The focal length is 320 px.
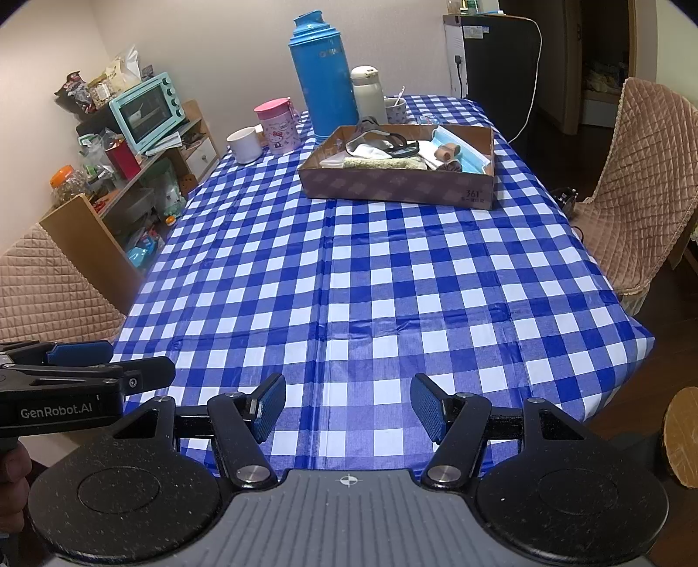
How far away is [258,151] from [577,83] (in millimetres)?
2785

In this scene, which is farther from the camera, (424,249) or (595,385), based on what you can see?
(424,249)

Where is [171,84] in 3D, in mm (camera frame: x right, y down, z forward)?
(-873, -1074, 1167)

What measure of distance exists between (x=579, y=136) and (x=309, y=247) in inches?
114.85

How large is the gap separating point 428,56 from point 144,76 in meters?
1.327

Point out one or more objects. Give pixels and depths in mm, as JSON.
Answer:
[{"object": "heaped cloths", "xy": [384, 153], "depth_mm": 526}]

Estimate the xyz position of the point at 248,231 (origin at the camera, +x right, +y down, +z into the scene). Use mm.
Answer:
(-183, -130, 573)

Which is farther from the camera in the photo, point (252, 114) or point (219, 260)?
point (252, 114)

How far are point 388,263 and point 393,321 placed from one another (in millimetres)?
98

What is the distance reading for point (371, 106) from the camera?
2.160 ft

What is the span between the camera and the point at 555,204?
0.475 m

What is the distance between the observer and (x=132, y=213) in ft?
3.749

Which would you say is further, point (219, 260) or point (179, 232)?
point (179, 232)

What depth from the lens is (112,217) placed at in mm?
1088

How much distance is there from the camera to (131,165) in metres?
0.940

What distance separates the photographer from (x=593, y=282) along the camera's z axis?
0.347 metres

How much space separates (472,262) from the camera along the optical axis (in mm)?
412

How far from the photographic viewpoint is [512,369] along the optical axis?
0.309 metres
